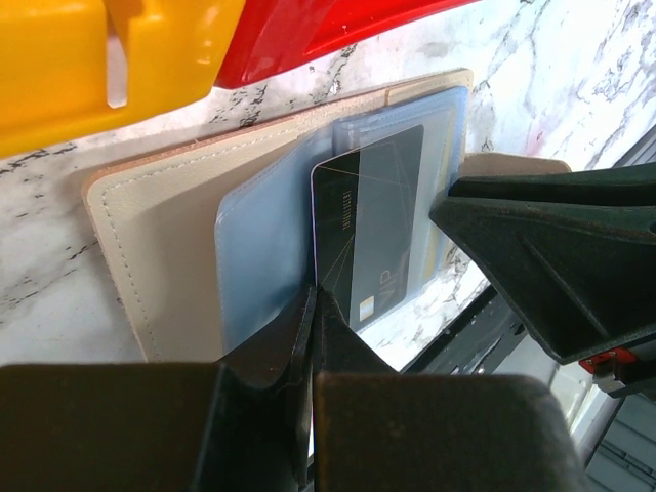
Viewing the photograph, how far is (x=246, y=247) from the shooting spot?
11.8 centimetres

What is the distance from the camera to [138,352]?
0.12 metres

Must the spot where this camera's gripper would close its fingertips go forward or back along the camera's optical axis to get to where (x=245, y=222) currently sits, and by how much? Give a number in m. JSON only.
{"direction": "back", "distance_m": 0.034}

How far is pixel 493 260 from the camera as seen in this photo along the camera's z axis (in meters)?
0.17

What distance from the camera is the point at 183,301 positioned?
0.12 m

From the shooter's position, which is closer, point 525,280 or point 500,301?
point 525,280

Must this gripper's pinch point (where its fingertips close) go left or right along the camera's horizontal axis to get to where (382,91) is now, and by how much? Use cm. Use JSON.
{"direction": "right", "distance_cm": 2.4}

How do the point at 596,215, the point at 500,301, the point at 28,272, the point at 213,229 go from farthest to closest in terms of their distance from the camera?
the point at 500,301 > the point at 596,215 > the point at 213,229 > the point at 28,272

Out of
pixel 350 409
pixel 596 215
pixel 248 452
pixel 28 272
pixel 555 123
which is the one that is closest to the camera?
pixel 350 409

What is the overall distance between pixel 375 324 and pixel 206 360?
0.10 metres

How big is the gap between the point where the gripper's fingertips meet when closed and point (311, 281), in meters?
0.008

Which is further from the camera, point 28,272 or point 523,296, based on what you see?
point 523,296

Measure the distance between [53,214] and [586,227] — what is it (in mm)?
159

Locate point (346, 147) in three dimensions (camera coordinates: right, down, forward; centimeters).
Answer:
(0.5, -3.3, 12.9)

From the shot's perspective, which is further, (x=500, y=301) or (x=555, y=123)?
(x=500, y=301)

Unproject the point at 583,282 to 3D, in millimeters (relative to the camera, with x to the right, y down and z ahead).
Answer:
(95, 12, 150)

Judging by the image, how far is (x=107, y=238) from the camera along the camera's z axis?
0.09m

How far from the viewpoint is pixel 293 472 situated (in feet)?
0.26

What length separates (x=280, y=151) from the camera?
0.389 feet

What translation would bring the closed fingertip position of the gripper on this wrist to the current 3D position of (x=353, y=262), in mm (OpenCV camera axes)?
(15, -14, 4)

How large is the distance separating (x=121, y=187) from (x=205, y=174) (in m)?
0.02

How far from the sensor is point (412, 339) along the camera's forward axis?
24.8 centimetres

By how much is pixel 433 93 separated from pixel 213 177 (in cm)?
9.7

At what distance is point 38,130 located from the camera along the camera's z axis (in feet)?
0.17

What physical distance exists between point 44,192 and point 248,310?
0.208 feet

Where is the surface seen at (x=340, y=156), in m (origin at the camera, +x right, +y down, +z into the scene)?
(0.003, -0.029, 0.125)

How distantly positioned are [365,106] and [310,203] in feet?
0.13
